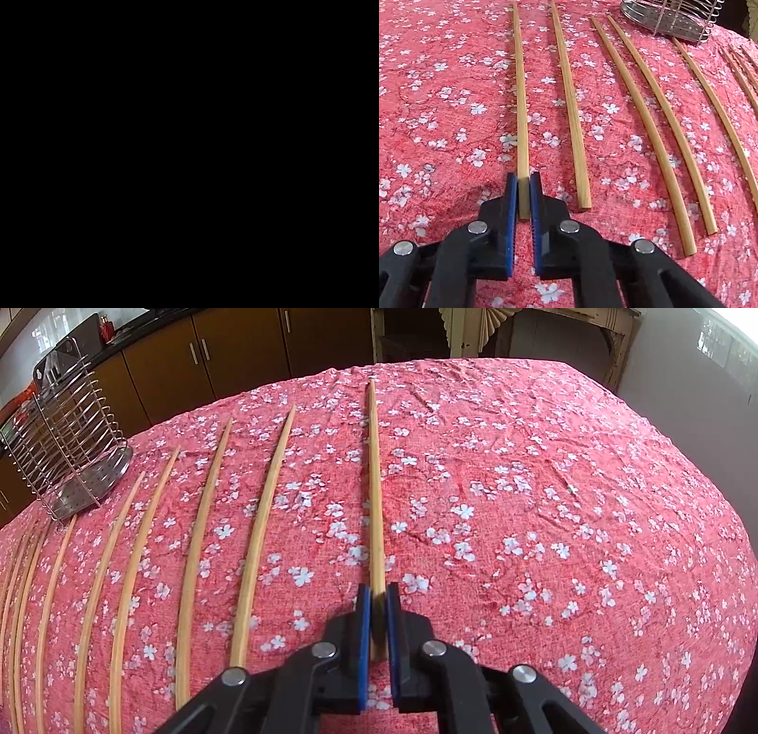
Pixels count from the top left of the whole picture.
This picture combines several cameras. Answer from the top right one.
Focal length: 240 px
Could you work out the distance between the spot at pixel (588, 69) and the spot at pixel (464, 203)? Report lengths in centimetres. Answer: 14.2 centimetres.
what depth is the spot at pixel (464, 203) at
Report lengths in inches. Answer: 4.5 inches.
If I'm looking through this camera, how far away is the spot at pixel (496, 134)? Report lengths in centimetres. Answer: 14.2 centimetres.
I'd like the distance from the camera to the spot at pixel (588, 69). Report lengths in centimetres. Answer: 19.3 centimetres.
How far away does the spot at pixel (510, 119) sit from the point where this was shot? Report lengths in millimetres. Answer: 150 millimetres.
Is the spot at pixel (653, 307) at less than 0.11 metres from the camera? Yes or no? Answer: Yes.
